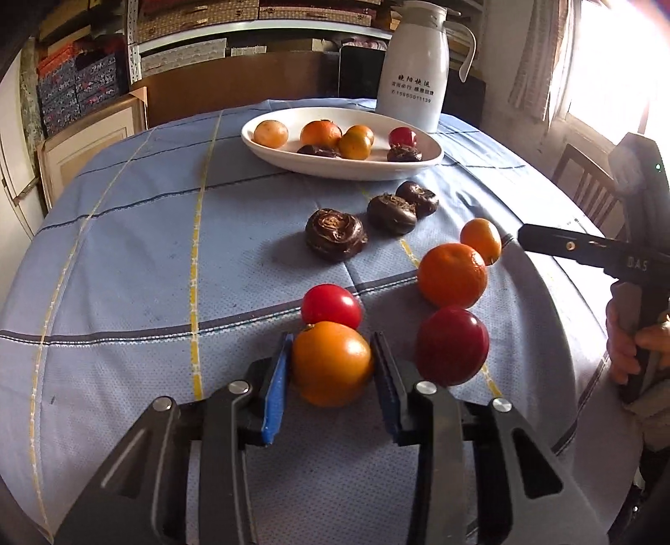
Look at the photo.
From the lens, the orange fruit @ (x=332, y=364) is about 3.7 in away.
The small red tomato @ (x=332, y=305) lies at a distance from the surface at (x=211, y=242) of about 4.6 in.
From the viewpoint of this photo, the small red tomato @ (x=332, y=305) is 5.0 in away.
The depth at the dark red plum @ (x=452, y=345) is 4.3 in.
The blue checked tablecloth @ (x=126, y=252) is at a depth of 6.7 in.
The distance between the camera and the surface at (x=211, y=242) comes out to 7.3 in.
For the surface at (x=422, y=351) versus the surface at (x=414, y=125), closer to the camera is the surface at (x=422, y=351).
